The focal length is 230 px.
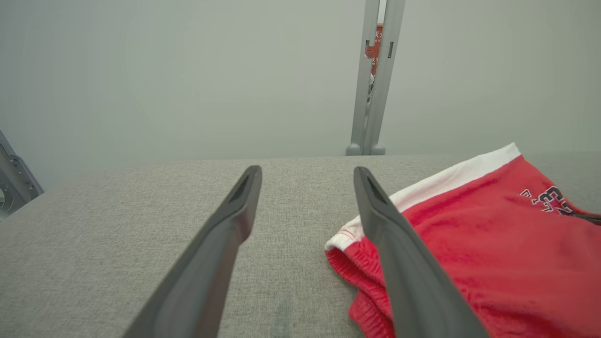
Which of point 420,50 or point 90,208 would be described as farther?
point 420,50

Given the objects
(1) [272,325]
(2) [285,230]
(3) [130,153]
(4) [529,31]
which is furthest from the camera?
(3) [130,153]

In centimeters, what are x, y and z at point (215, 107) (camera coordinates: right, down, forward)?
(-21.8, -13.6, 58.2)

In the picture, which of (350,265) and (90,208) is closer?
(350,265)

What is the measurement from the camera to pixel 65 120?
1.904ft

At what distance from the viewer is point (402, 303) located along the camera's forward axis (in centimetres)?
6.1

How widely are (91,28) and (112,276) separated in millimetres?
586

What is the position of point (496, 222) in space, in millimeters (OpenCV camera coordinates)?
(179, 57, 203)

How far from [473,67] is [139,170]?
720 millimetres

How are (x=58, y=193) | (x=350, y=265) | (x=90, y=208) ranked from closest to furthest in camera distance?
(x=350, y=265) → (x=90, y=208) → (x=58, y=193)

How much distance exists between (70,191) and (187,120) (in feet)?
1.163

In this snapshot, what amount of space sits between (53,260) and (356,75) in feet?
1.921

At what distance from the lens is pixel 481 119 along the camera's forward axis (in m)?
0.607

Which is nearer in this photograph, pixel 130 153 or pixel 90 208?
pixel 90 208

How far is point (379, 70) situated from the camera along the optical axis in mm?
544

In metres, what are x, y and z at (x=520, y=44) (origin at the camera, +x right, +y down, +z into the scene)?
(0.516, -0.274, 0.510)

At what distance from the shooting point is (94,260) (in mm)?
181

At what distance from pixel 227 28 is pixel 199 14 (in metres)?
0.061

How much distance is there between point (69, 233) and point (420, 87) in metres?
0.676

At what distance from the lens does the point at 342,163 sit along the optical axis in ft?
1.043

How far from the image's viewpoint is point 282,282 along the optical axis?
0.535ft

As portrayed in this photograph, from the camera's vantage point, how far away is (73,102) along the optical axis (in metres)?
0.558

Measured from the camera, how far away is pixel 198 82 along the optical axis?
548mm
